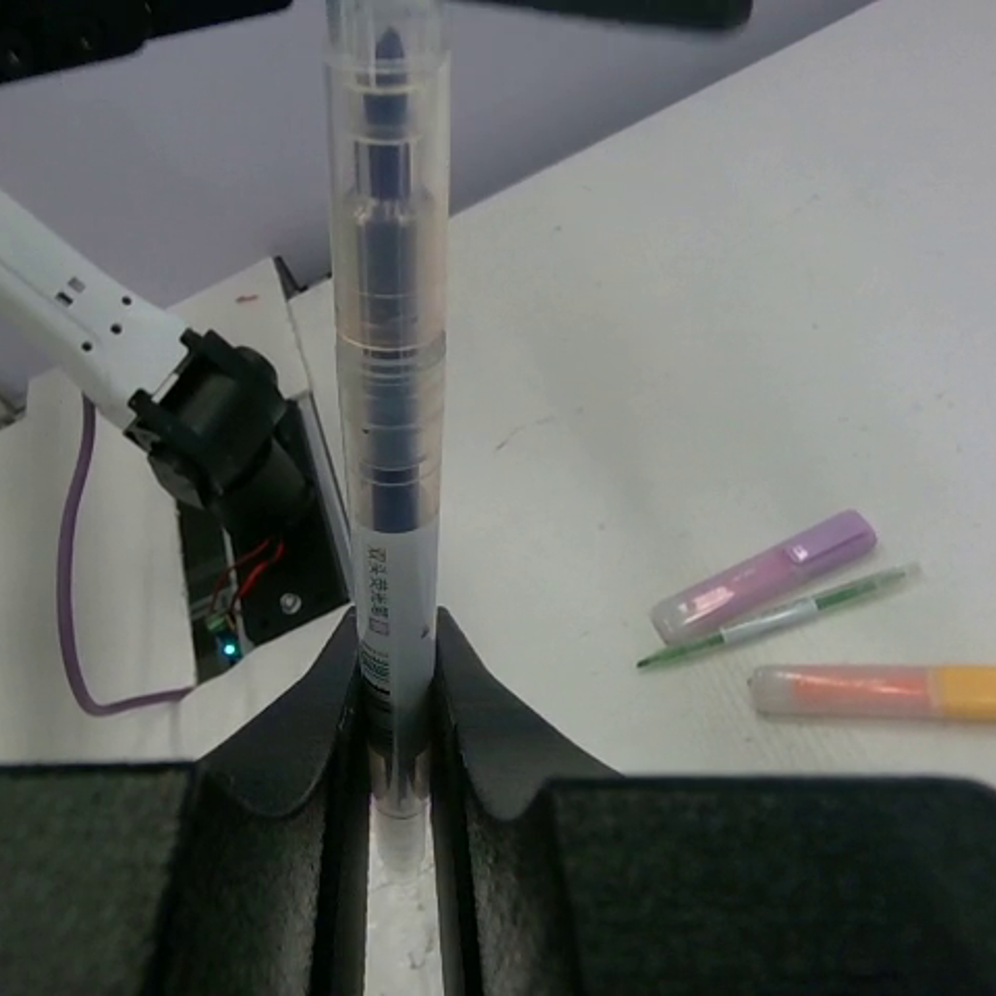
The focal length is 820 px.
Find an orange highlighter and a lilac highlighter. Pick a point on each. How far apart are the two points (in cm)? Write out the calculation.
Orange highlighter: pixel (980, 694), depth ≈ 35.0 cm
Lilac highlighter: pixel (837, 540), depth ≈ 41.2 cm
Difference in the image plane ≈ 7.1 cm
Depth difference = 41.2 - 35.0 = 6.2 cm
Straight-line distance = √(difference in the image plane² + depth difference²) = √(7.1² + 6.2²) = 9.4 cm
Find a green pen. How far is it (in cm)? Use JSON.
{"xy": [799, 611], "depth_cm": 40.9}
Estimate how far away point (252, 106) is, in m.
0.65
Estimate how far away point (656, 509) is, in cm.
47.6
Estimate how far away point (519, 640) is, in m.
0.46
